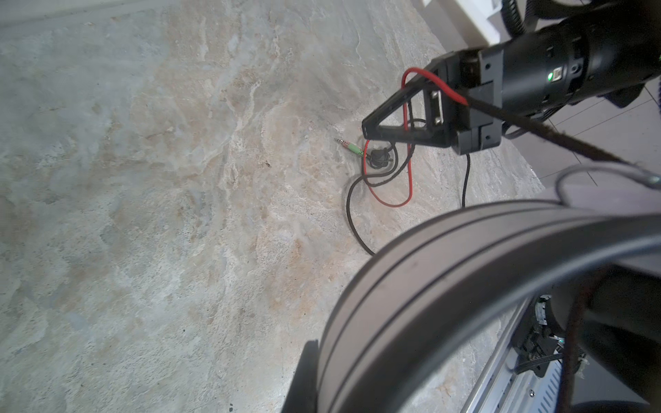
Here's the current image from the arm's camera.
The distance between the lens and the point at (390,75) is 45.8 centimeters.
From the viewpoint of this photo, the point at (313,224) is 33.1 centimeters away.
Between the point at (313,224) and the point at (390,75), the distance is 33.8 centimeters.
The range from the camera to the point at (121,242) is 25.5 centimeters.
